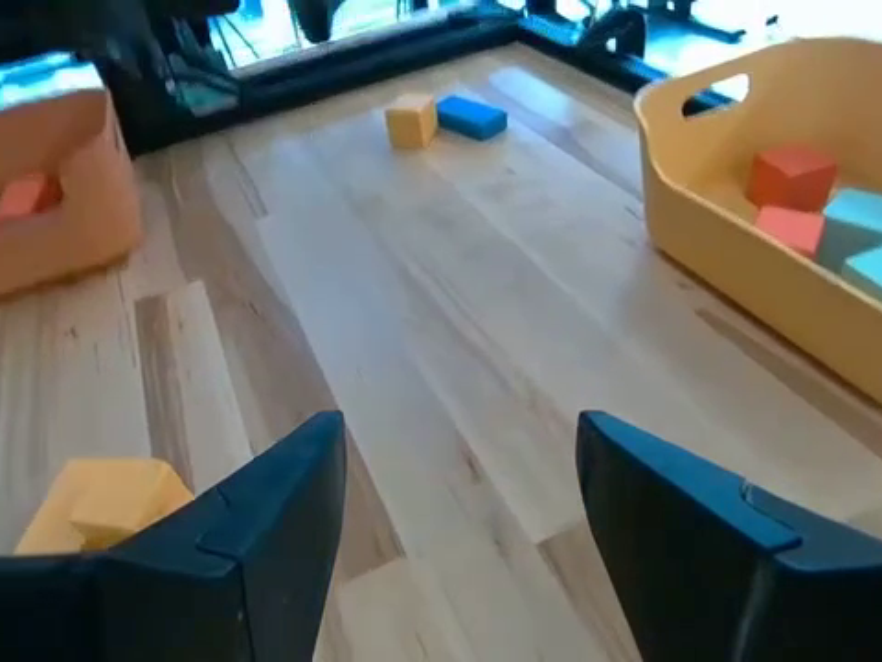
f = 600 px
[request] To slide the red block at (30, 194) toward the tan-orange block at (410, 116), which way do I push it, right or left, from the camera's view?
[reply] right
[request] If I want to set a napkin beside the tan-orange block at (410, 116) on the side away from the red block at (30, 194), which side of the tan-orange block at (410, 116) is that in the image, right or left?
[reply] right
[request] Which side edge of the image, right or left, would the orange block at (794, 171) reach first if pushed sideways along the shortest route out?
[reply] right
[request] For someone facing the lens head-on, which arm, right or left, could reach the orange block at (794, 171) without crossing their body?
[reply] left
